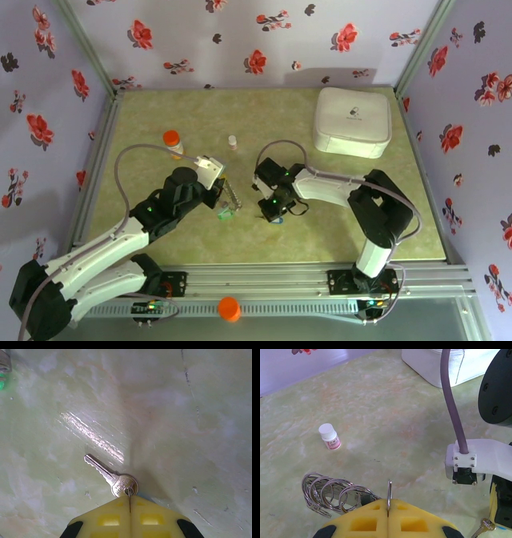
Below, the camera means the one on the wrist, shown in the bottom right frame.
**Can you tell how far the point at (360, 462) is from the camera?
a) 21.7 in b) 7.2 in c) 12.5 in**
c

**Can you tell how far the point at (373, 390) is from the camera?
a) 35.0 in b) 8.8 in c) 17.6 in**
c

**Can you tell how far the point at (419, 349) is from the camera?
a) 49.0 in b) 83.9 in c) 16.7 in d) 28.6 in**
c

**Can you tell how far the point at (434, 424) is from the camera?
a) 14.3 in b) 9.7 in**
a

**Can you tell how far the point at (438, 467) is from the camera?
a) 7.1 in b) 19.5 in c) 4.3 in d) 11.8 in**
d

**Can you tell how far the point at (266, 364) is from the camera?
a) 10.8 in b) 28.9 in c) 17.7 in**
c

